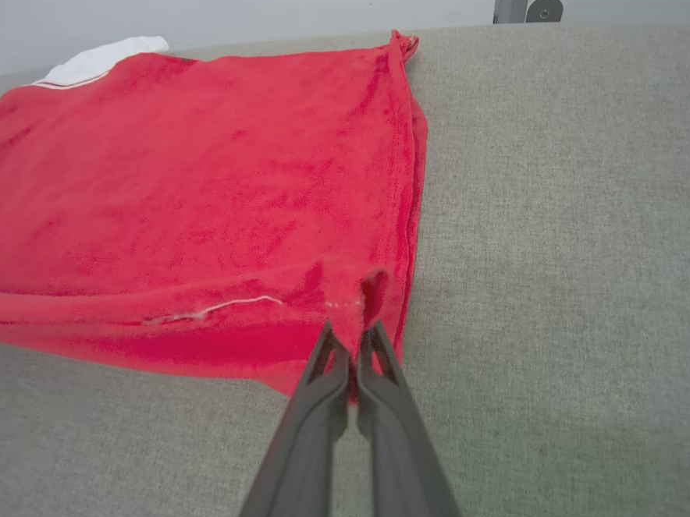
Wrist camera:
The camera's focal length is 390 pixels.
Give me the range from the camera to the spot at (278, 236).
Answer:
21.7 centimetres.
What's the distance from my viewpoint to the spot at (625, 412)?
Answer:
15.9 centimetres.
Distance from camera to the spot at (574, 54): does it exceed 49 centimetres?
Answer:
No.
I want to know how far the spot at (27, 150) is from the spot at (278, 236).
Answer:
25.5 centimetres.
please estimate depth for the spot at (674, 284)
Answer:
17.9 centimetres.
